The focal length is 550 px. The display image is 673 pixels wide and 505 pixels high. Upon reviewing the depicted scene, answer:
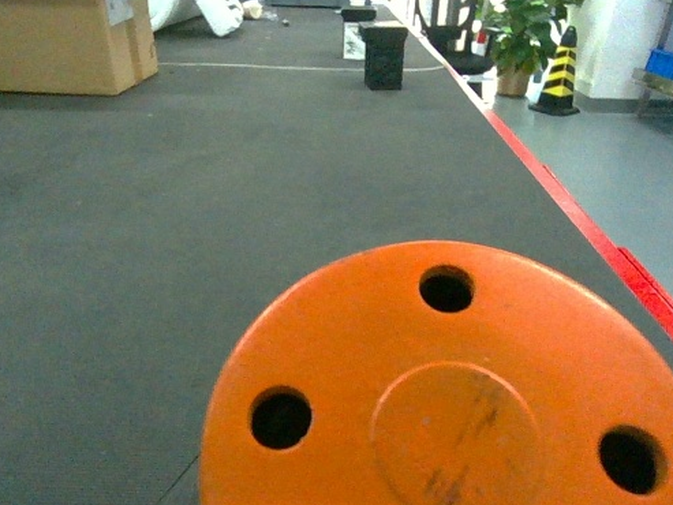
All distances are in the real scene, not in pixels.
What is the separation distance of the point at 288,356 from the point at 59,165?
2.765 ft

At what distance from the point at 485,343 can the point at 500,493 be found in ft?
0.06

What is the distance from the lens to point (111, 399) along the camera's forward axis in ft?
1.29

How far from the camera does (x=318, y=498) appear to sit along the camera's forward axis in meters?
0.07

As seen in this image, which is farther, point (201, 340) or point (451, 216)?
point (451, 216)

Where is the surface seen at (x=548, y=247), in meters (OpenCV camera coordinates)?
(0.241, -0.005, 0.627)

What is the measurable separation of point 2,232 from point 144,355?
0.30 metres

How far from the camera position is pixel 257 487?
0.07 metres

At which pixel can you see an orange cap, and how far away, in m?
(466, 426), 0.070 m

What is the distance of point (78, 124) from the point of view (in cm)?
98.4

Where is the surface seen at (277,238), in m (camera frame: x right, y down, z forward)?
(-0.067, -0.016, 0.626)

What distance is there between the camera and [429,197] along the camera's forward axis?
74.5 cm

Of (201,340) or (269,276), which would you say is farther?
(269,276)

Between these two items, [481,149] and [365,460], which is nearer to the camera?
[365,460]

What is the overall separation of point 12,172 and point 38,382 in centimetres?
49.0

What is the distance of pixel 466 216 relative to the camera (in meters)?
0.69

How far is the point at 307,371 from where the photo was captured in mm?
76

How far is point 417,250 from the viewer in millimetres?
85
